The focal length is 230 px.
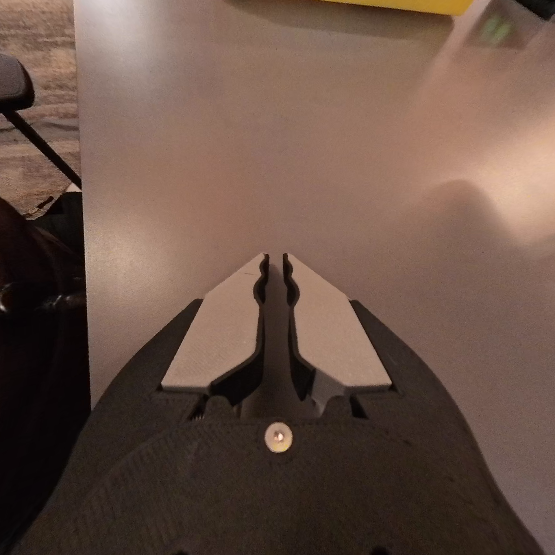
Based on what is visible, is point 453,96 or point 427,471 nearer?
point 427,471

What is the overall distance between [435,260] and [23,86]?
0.447 meters

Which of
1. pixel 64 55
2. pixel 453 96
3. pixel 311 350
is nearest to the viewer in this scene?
pixel 311 350

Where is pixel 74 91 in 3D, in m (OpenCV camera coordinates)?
(-0.952, -0.871, 1.092)

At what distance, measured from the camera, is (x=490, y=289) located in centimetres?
17.7

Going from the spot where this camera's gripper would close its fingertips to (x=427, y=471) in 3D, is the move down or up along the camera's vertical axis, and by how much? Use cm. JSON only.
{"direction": "down", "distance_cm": 5.2}

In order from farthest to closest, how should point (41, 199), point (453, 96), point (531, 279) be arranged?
point (41, 199) > point (453, 96) > point (531, 279)

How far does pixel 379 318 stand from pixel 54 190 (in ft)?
4.280

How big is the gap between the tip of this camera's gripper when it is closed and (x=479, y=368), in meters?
0.158

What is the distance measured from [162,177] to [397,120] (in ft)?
0.690

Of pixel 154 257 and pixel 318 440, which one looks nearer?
pixel 318 440

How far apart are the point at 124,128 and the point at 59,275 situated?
14.6cm

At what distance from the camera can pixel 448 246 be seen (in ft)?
0.600

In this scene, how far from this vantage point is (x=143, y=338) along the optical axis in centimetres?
13.8

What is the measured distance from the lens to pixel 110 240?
15.2cm

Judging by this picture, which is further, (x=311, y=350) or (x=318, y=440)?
(x=311, y=350)

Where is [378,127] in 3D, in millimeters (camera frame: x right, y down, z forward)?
(91, -135, 209)

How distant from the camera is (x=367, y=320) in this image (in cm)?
8.6

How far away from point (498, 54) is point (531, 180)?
16.9 centimetres

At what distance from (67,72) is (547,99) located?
1753 millimetres

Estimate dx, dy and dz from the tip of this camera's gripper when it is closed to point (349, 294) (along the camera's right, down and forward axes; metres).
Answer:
(0.051, 0.026, 0.010)

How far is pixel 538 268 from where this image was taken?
0.187 m

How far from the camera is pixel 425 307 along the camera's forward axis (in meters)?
0.167

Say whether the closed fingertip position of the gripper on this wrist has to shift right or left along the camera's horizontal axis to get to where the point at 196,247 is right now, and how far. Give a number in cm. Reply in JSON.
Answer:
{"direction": "left", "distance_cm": 5.4}

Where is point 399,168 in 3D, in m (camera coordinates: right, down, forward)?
(0.104, -0.093, 0.199)

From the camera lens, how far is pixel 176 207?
0.163 m

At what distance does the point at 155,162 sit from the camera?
17.1cm
